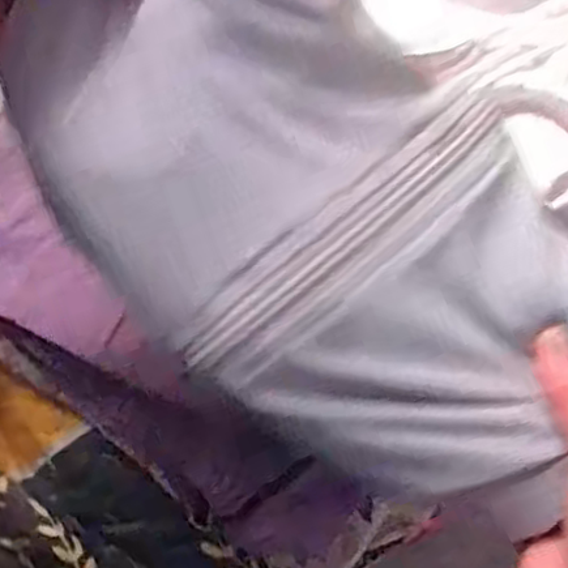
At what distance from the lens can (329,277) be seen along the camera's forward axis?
0.967 feet

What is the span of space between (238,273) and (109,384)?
0.159 m

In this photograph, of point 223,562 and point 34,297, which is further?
point 223,562

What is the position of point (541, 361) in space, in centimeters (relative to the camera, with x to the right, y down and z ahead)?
(9.3, 2.8, 31.5)

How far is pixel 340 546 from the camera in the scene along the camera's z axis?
1.443 ft

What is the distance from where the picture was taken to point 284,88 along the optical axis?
1.001 ft

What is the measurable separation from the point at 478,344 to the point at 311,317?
64 mm

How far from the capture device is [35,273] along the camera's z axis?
42.1cm

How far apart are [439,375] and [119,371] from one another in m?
0.176

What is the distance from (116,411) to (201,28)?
21.3 cm

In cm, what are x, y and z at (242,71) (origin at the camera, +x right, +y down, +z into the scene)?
(-1.6, -7.7, 30.2)

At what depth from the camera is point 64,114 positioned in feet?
1.007

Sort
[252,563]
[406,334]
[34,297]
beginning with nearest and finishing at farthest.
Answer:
[406,334] → [34,297] → [252,563]

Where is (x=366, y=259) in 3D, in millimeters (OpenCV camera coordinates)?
(29, -9, 299)

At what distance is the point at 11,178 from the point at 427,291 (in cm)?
24.2

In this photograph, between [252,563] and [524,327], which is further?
[252,563]

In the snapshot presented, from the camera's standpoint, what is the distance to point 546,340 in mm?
317

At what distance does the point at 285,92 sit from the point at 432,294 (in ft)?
0.298

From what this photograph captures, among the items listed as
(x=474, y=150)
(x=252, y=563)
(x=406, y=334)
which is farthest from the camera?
(x=252, y=563)

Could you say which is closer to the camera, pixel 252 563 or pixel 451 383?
pixel 451 383

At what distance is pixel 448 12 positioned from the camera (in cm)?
52.8

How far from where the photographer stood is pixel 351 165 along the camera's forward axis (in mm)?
307

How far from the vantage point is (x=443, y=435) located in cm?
30.4
